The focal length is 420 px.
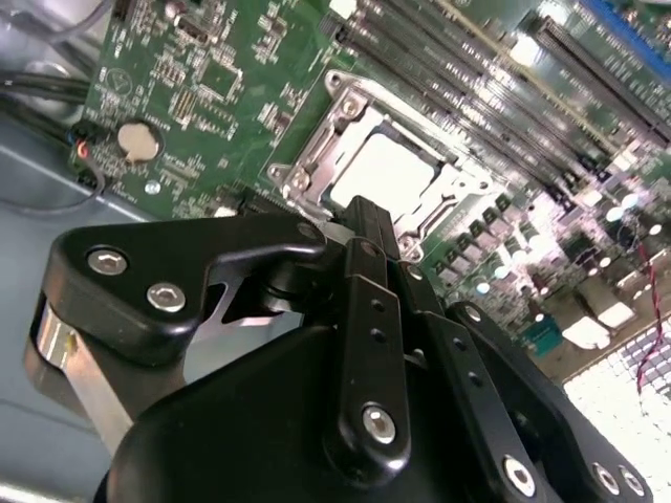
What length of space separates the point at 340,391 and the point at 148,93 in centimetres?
18.8

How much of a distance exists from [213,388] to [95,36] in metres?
0.206

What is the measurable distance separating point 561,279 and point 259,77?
208 mm

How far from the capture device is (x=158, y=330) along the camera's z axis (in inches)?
2.64

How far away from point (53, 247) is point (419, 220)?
0.183m

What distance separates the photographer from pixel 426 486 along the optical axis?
0.064 metres

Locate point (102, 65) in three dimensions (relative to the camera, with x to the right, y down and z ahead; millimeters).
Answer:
(-108, -86, 192)

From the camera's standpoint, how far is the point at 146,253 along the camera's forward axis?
3.11 inches

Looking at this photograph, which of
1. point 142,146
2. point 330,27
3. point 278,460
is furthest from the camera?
point 142,146

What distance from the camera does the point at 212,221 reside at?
0.098 m

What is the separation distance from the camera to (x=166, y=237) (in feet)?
0.281

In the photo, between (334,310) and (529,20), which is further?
(529,20)

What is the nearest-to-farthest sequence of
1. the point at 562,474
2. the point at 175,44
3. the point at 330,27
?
the point at 562,474, the point at 330,27, the point at 175,44

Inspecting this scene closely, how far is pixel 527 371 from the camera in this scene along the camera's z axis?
100mm

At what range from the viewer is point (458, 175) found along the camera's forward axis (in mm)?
211

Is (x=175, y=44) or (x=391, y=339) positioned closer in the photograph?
(x=391, y=339)

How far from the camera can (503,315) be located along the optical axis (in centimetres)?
27.1

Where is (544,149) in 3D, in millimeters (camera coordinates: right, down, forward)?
(104, -49, 203)

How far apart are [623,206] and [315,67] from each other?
0.172 metres

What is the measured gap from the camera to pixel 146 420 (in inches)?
2.20

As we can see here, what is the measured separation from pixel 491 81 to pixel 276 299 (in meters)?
0.147

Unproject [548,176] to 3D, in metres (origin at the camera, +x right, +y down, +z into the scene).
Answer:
(0.111, -0.038, 0.213)

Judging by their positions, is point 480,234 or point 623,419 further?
point 623,419
